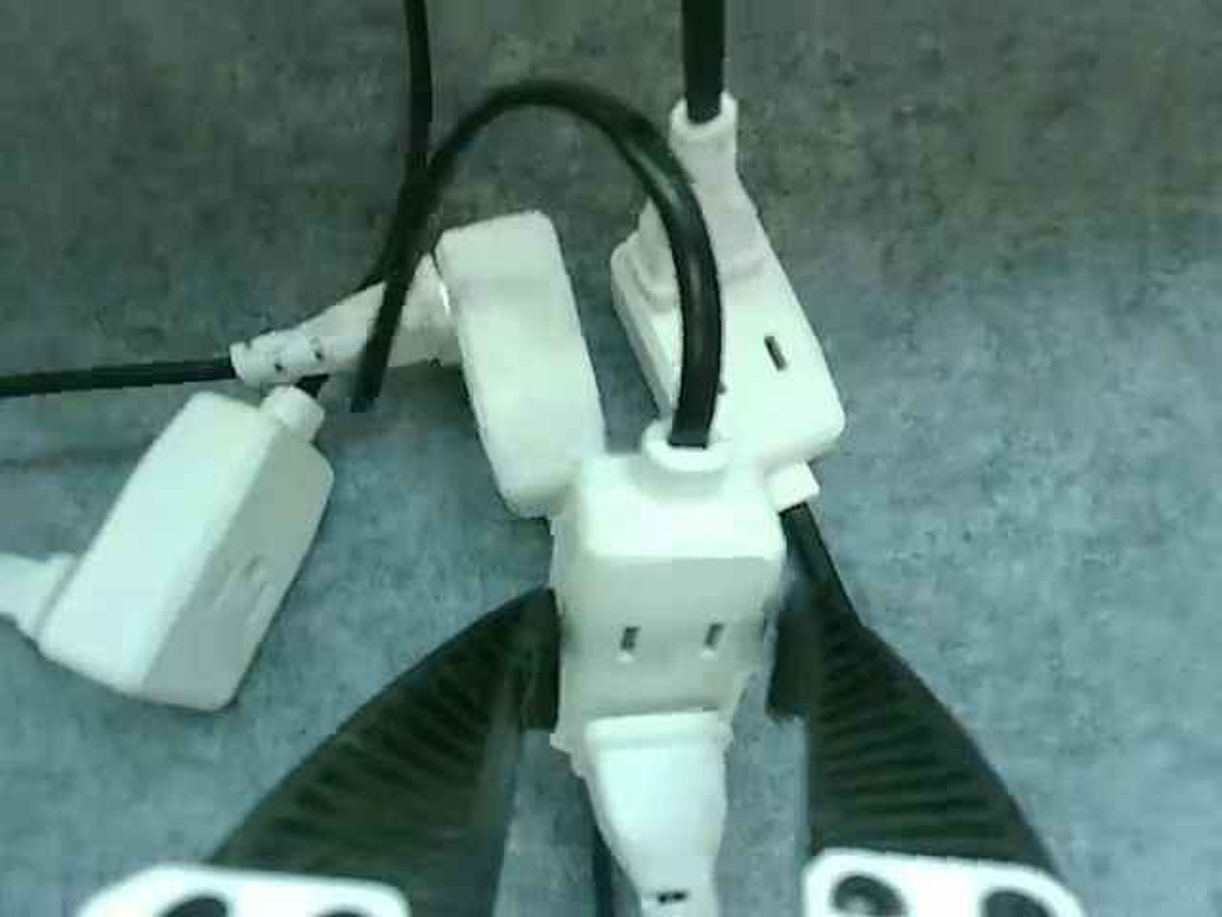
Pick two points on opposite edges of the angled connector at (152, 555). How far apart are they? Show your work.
Real size ≈ 5.0 cm
Endpoints: (91, 679), (232, 397)
Size in pixels = √((232 − 91)² + (679 − 397)²) = 315 px
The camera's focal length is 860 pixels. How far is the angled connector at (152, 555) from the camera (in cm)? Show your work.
Distance from the camera = focal length × real size / size in pixels = 860 × 5.0 / 315 = 13.7 cm
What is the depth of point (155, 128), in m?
0.20
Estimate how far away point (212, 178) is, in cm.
19.2
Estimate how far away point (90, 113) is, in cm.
19.7
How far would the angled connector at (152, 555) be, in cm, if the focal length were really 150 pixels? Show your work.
Distance from the camera = focal length × real size / size in pixels = 150 × 5.0 / 315 = 2.4 cm
